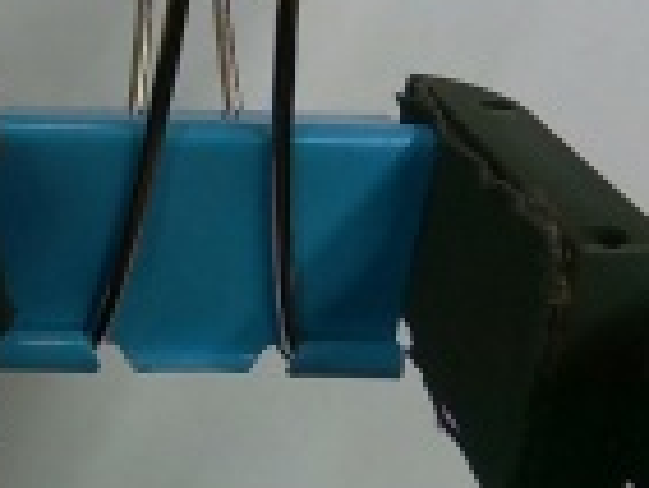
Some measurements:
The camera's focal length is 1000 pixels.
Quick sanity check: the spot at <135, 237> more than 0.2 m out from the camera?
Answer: No
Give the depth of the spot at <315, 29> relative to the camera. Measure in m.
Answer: Looks like 0.218 m.
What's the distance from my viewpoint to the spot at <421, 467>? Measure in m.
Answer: About 0.196 m from the camera.
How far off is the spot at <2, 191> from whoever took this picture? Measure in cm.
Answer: Approximately 8.8 cm.
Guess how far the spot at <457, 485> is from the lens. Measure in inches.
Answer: Approximately 7.7 in.
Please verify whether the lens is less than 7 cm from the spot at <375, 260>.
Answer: No
